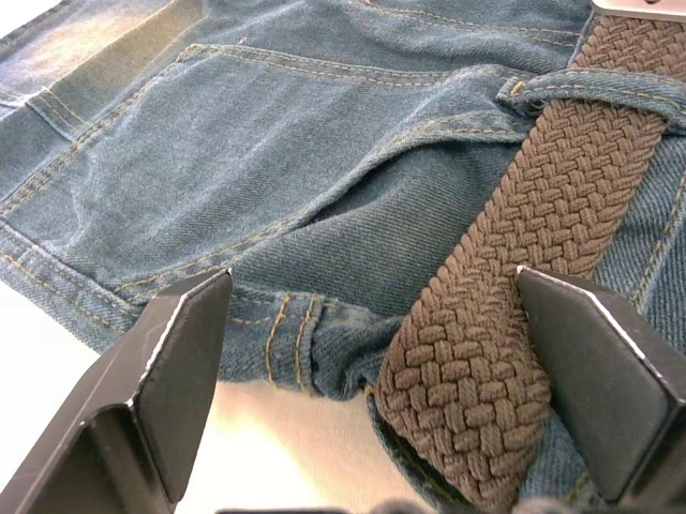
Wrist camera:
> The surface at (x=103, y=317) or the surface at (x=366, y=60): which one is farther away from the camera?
surface at (x=366, y=60)
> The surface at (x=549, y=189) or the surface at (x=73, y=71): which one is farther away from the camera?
surface at (x=73, y=71)
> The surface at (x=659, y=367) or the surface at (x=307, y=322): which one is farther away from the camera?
surface at (x=307, y=322)
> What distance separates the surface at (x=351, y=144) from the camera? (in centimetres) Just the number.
16.0
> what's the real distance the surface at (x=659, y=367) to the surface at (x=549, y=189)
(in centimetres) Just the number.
5.8
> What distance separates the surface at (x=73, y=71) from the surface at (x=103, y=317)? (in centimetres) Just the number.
21.0
